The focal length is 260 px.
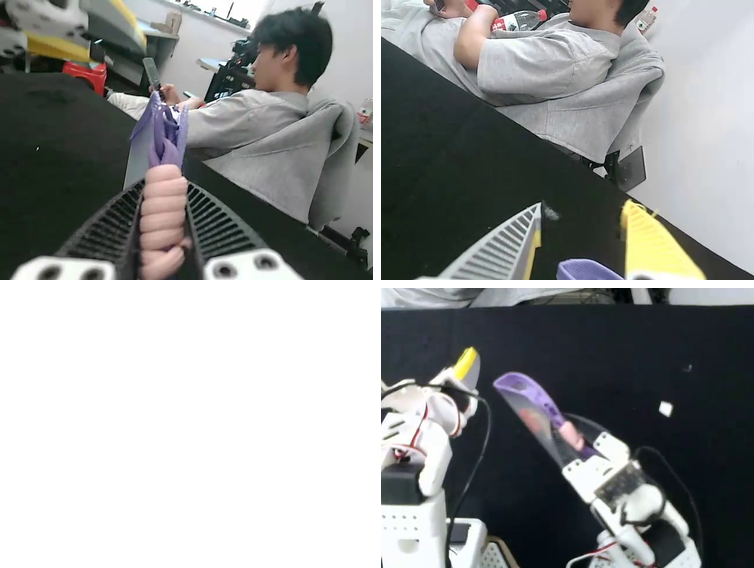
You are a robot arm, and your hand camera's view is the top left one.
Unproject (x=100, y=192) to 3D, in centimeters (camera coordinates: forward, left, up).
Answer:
(39.3, 12.3, -8.3)

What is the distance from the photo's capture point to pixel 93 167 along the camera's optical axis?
433mm

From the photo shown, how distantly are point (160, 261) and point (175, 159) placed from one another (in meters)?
0.043

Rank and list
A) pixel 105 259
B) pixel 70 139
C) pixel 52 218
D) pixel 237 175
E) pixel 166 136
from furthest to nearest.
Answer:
pixel 237 175 → pixel 70 139 → pixel 52 218 → pixel 166 136 → pixel 105 259

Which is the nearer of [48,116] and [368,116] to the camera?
[48,116]

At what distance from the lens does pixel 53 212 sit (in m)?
0.339

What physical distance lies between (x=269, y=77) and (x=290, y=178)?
0.905 feet

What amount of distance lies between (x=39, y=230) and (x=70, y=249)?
276 millimetres

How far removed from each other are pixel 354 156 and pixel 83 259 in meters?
0.696

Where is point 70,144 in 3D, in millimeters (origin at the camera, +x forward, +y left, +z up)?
(465, 197, -13)

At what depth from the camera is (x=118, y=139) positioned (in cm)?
52.6

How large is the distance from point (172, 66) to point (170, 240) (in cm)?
263.7

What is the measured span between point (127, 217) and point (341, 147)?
0.632 meters

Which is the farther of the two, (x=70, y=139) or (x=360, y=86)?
(x=360, y=86)

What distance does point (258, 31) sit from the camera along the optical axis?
722 mm

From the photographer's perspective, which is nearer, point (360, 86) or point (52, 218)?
point (52, 218)

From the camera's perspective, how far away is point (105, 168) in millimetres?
440

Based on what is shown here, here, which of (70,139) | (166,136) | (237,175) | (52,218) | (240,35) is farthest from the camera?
(240,35)

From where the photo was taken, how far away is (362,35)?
5.235ft

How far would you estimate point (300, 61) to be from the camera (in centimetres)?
66.5

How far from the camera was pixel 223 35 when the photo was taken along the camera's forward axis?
225.9cm

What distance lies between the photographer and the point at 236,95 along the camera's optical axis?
675 mm

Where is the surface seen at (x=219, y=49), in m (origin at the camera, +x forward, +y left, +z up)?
(2.306, -0.311, 0.762)
